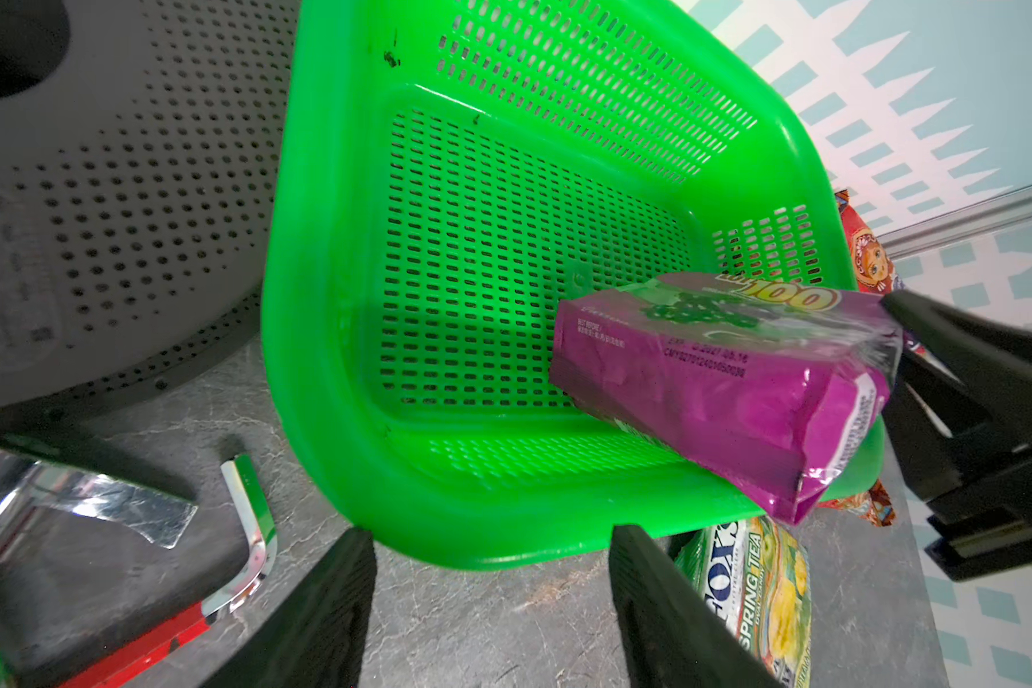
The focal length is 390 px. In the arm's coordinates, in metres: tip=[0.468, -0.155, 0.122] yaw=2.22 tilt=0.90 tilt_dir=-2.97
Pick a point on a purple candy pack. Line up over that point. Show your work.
Purple candy pack: at (747, 368)
Spot straight below the gripper: (455, 539)
Offset right in the image ≈ 0.112 m
Offset up in the image ≈ 0.053 m
Image right, in the arm's axes = (cos(yaw), sin(yaw)) = (cos(2.22), sin(2.22)) = (-0.605, 0.797)
Image up, in the arm's axes = (-sin(yaw), cos(yaw)) = (-0.797, -0.605)
Move = offset right × image right + offset up × image up = 0.112 × (-0.605, 0.797) + 0.053 × (-0.797, -0.605) = (-0.110, 0.057) m
Target = tip + move = (0.468, -0.155) + (-0.110, 0.057) = (0.358, -0.098) m
Distance to move = √((-0.110)² + 0.057²) = 0.124 m
Already lined up (within 0.02 m)? 0.124 ≥ 0.02, so no
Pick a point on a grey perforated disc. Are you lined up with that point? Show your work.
Grey perforated disc: at (105, 178)
Spot straight below the gripper: (455, 539)
Offset right in the image ≈ -0.100 m
Offset up in the image ≈ 0.093 m
Image right, in the arm's axes = (cos(yaw), sin(yaw)) = (cos(2.22), sin(2.22)) = (-0.605, 0.797)
Image up, in the arm's axes = (-sin(yaw), cos(yaw)) = (-0.797, -0.605)
Move = offset right × image right + offset up × image up = -0.100 × (-0.605, 0.797) + 0.093 × (-0.797, -0.605) = (-0.014, -0.136) m
Target = tip + move = (0.468, -0.155) + (-0.014, -0.136) = (0.454, -0.291) m
Distance to move = √((-0.014)² + (-0.136)²) = 0.137 m
Lined up (within 0.02 m)? 0.137 ≥ 0.02, so no
